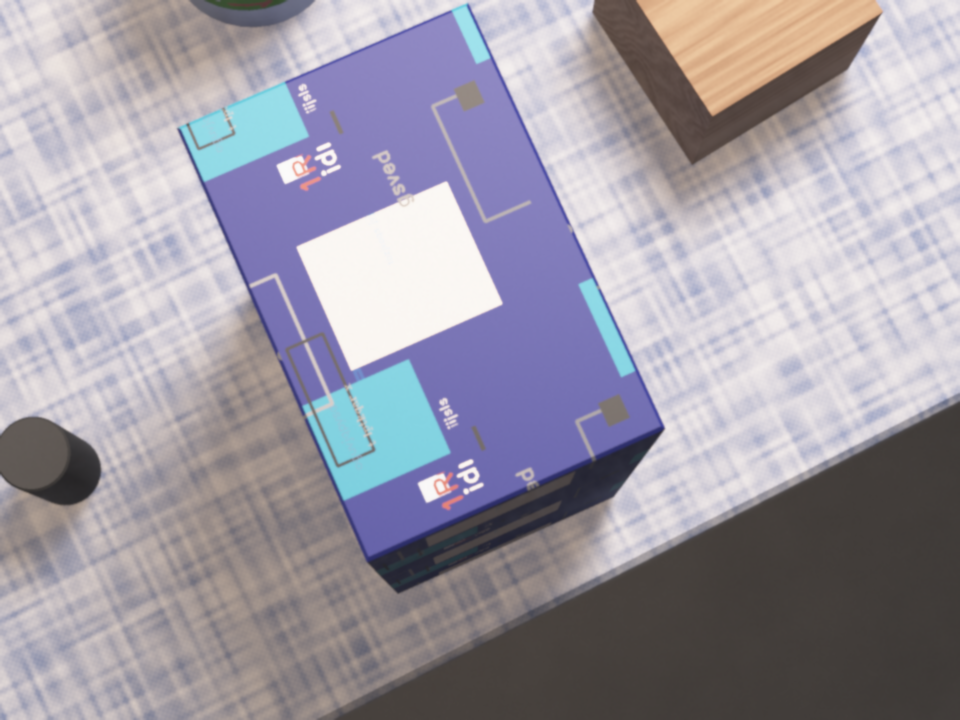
the cylinder at <48, 461> distance from viewpoint: 51.7 cm
distance from the spot at pixel <492, 462> to the spot at pixel <23, 480>: 16.1 cm
the box at <426, 298> distance from viewpoint: 40.7 cm
depth offset the spot at pixel <23, 480> relative to the spot at pixel <362, 123>: 10.3 cm
the spot at pixel <787, 77> range from camera: 53.4 cm
sensor-to-spot at pixel <676, 413> distance: 56.3 cm
